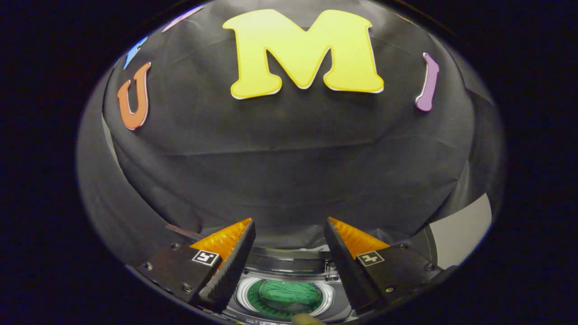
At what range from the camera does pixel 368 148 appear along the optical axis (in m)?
0.403

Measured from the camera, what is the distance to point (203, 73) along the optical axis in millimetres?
241

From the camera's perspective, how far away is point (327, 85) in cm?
27.5

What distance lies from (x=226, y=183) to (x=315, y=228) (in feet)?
1.932

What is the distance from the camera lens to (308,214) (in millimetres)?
634

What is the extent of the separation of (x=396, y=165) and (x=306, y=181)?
361mm

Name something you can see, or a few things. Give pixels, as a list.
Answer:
- raised lid (289,259)
- pale grey panel (460,230)
- drum (246,295)
- washing machine (289,289)

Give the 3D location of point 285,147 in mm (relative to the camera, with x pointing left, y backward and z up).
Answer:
(21, -389, 49)

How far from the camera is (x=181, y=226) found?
65.0cm

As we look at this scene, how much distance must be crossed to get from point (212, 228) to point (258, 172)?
712 millimetres

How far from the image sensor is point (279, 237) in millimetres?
777

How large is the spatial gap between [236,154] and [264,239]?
2.214 feet

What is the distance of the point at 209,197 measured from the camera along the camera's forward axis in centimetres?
54.6

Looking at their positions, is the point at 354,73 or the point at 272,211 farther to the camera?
the point at 272,211

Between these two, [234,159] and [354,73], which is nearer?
[354,73]

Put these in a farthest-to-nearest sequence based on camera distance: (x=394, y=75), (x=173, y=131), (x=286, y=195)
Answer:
(x=286, y=195), (x=173, y=131), (x=394, y=75)

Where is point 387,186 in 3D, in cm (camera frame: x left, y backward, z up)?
(-41.3, -53.6, -11.2)

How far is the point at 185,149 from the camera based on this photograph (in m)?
0.375
